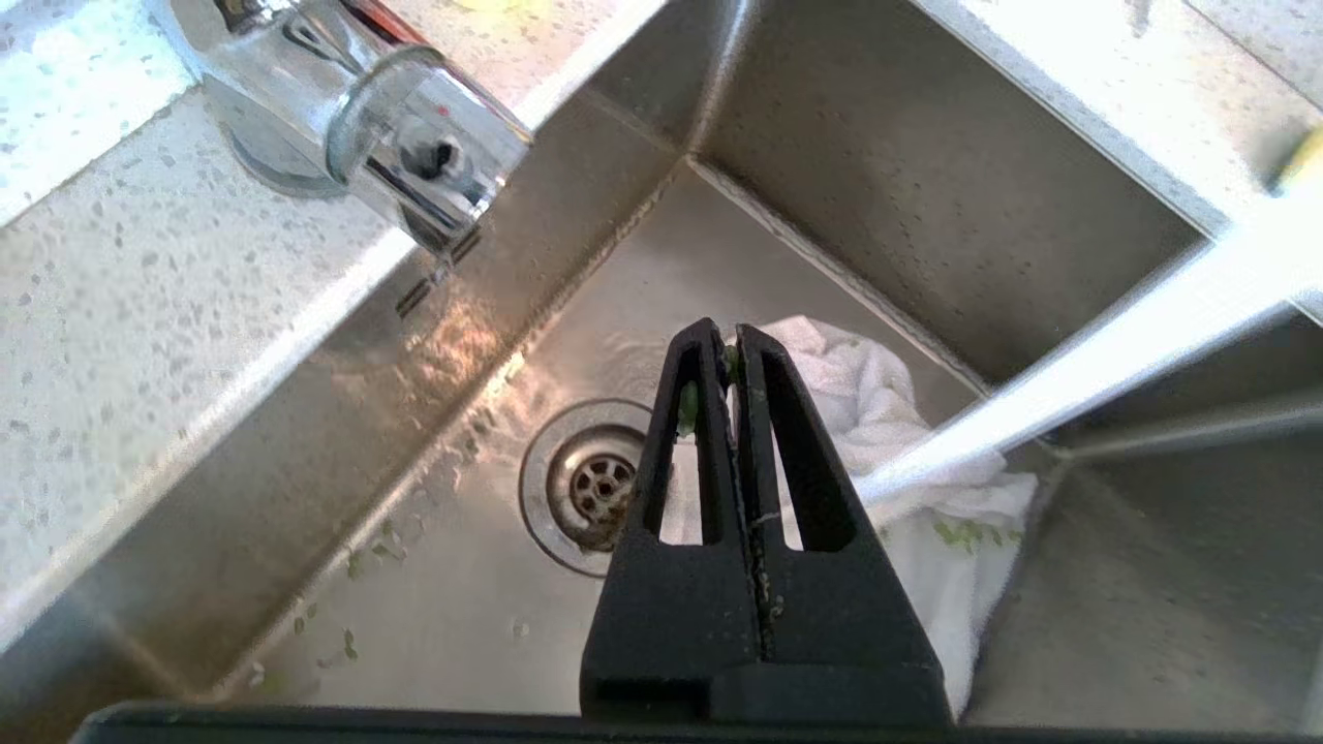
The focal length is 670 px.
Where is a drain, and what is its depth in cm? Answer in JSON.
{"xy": [576, 478], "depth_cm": 44.9}
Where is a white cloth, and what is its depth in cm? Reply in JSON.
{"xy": [948, 538], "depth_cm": 48.1}
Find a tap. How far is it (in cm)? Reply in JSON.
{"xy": [356, 117], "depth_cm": 17.6}
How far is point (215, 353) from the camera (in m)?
0.228
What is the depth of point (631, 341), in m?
0.481
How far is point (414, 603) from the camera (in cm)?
40.7
